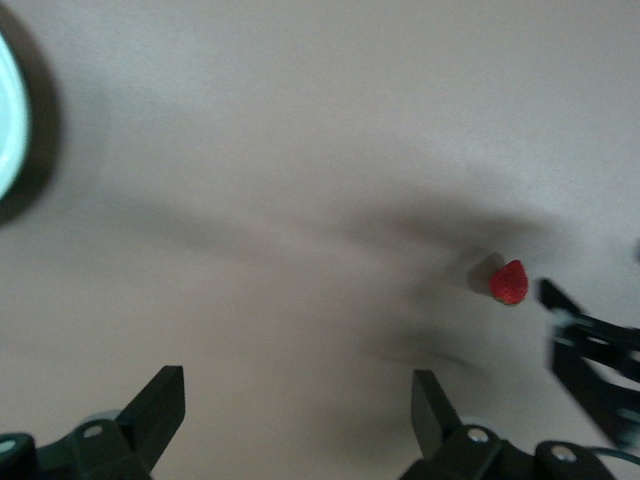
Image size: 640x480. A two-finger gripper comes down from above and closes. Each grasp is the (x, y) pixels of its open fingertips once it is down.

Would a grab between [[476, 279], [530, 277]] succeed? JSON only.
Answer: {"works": true}

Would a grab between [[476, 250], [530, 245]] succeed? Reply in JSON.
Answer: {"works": false, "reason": "misses"}

